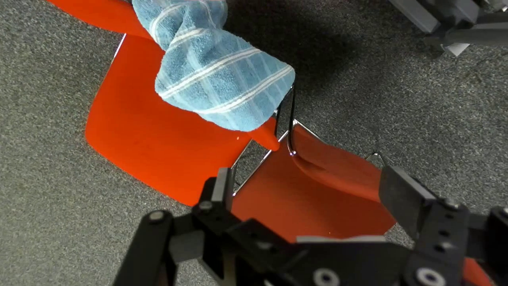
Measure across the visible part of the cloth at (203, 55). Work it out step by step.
Physical size: about 13.8 cm
Opposite edges: (162, 98), (227, 32)
Size in pixels = sqrt((227 - 162)^2 + (98 - 32)^2) = 93 px
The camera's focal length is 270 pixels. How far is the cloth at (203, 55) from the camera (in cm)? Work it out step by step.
Depth = focal length * physical size / size in pixels = 270 * 13.8 / 93 = 40.1 cm
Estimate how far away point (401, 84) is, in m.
1.077
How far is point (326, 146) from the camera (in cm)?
64.7
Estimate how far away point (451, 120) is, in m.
1.104
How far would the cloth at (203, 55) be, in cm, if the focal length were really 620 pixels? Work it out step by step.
Depth = focal length * physical size / size in pixels = 620 * 13.8 / 93 = 92.0 cm
